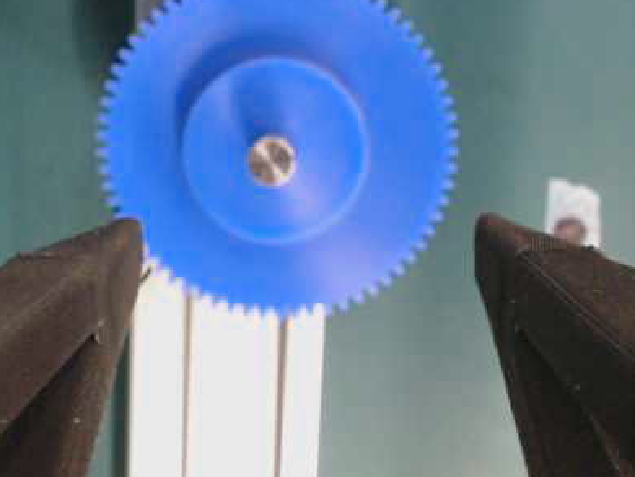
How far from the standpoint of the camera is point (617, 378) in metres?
0.10

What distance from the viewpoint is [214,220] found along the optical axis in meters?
0.29

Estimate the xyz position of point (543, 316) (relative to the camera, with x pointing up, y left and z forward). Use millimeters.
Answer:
(-10, -27, 126)

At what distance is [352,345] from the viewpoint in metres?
0.37

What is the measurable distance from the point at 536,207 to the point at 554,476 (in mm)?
234

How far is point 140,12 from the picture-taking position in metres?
0.31

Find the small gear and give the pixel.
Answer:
(277, 140)

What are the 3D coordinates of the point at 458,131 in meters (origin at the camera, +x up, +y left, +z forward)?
(0.036, -0.048, 0.350)

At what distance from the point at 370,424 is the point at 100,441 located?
96 millimetres

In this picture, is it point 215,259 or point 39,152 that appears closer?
point 215,259

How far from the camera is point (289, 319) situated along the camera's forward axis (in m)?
0.34

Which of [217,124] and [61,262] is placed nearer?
[61,262]

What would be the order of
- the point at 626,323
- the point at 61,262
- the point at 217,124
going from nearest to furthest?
the point at 626,323 → the point at 61,262 → the point at 217,124

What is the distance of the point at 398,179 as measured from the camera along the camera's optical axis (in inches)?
11.70

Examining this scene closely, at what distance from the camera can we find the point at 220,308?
1.117 ft

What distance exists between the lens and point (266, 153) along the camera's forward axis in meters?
0.27

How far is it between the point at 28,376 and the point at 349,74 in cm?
18.9
